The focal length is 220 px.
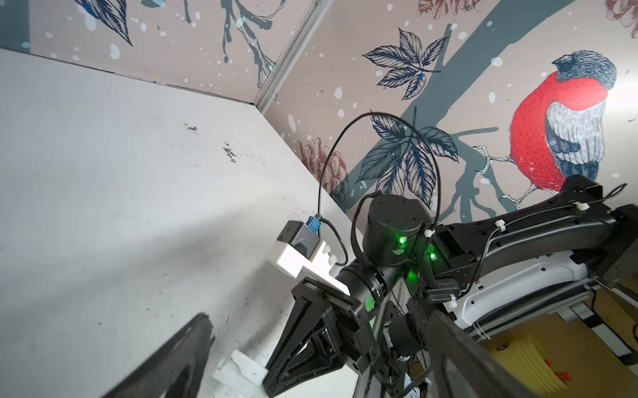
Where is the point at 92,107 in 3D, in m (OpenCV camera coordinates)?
(-0.370, -0.132, 0.367)

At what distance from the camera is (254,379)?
21.3 cm

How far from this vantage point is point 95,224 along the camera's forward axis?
26.8cm

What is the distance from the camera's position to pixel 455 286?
0.892 feet

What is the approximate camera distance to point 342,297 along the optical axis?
227 mm

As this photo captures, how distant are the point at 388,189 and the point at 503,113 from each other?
0.335 m

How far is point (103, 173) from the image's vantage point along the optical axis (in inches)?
12.26

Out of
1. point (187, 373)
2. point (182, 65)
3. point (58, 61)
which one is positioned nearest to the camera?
point (187, 373)

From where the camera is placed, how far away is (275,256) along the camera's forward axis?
0.205 meters

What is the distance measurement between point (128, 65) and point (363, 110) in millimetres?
603

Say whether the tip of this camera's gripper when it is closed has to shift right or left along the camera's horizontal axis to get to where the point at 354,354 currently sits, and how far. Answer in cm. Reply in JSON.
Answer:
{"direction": "right", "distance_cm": 3.7}

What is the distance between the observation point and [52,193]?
0.849 feet

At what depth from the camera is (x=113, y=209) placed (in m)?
0.292

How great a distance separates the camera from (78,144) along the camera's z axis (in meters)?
0.316

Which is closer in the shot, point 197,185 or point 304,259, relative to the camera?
point 304,259

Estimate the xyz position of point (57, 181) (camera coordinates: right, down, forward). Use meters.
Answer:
(-0.314, -0.015, 0.270)

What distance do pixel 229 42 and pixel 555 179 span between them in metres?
0.901

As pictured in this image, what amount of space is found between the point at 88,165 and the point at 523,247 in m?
0.575

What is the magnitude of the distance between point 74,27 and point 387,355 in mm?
805

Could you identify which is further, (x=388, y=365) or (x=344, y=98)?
(x=344, y=98)

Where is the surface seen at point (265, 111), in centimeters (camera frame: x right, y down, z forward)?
(-20.6, -30.2, 87.8)

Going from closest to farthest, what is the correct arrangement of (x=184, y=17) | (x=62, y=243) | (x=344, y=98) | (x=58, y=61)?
(x=62, y=243) → (x=58, y=61) → (x=184, y=17) → (x=344, y=98)

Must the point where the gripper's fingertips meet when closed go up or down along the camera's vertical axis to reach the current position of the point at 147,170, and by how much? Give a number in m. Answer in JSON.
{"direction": "up", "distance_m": 0.087}

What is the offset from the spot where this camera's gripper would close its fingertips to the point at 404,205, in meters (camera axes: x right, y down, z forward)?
(0.100, -0.039, 0.163)

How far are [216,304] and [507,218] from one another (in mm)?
405

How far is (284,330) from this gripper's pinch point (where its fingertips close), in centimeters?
16.3

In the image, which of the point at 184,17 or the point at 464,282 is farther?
the point at 184,17
